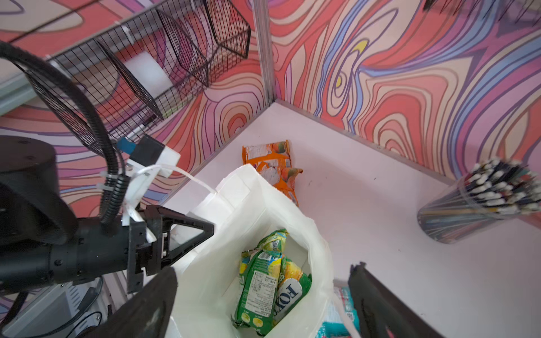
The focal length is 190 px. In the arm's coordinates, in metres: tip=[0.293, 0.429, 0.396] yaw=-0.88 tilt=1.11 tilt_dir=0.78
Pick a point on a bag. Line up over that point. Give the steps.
Bag: at (246, 209)
Where the gripper would land: (284, 305)
Error right in the picture ≈ -0.043 m
Error up in the picture ≈ 0.114 m
Picture right, in the arm's axes = (cos(yaw), sin(yaw)) = (cos(-0.88), sin(-0.88)) = (0.637, -0.771)
Picture up, in the arm's axes = (-sin(yaw), cos(yaw)) = (0.771, 0.637)
Move = error right × picture right + error up × picture up = -0.043 × (0.637, -0.771) + 0.114 × (0.771, 0.637) = (0.061, 0.106) m
New position = tip + move = (0.293, 0.429) + (0.061, 0.106) = (0.354, 0.535) m
Distance to move = √(0.061² + 0.106²) = 0.122 m
Already lined up (within 0.02 m)? 0.122 ≥ 0.02, so no
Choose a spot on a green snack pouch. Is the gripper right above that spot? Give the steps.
Green snack pouch: at (260, 271)
Where the gripper would land: (284, 305)
Error right in the picture ≈ -0.035 m
Error up in the picture ≈ 0.044 m
Picture right, in the arm's axes = (cos(yaw), sin(yaw)) = (cos(-0.88), sin(-0.88)) = (0.637, -0.771)
Picture up, in the arm's axes = (-sin(yaw), cos(yaw)) = (0.771, 0.637)
Move = error right × picture right + error up × picture up = -0.035 × (0.637, -0.771) + 0.044 × (0.771, 0.637) = (0.012, 0.055) m
New position = tip + move = (0.293, 0.429) + (0.012, 0.055) = (0.305, 0.484) m
Distance to move = √(0.012² + 0.055²) = 0.056 m
Lined up (within 0.02 m)? 0.056 ≥ 0.02, so no
